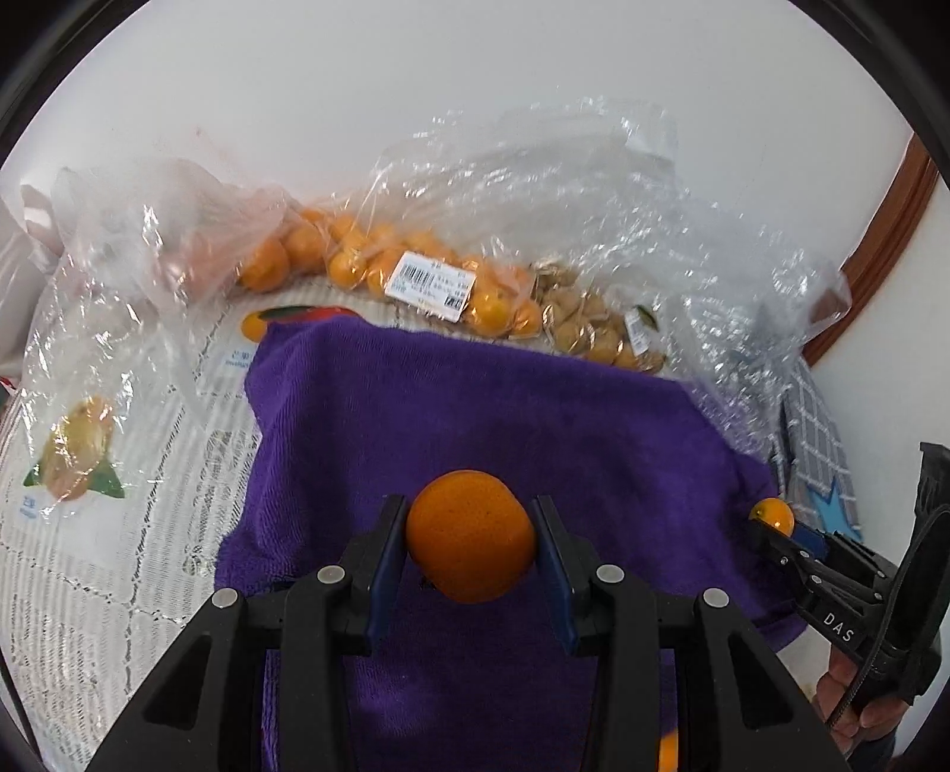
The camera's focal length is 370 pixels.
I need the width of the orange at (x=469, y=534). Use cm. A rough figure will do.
Roughly 3 cm.

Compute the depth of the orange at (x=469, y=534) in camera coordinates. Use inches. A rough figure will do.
Roughly 4 in.

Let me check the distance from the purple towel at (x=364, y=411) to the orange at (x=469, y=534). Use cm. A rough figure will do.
Roughly 10 cm.

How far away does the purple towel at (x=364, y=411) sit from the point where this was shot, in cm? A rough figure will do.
Roughly 18 cm.

